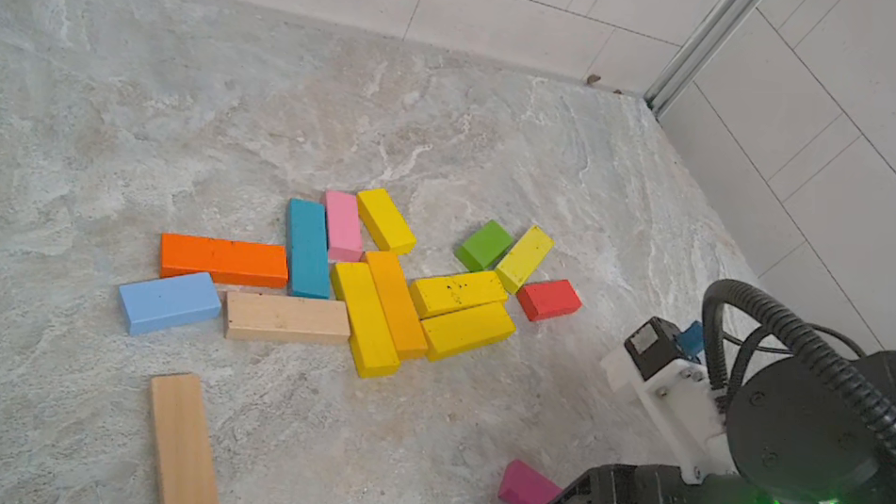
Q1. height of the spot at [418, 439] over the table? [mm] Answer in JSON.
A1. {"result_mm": 0}

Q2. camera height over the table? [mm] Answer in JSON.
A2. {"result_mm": 373}

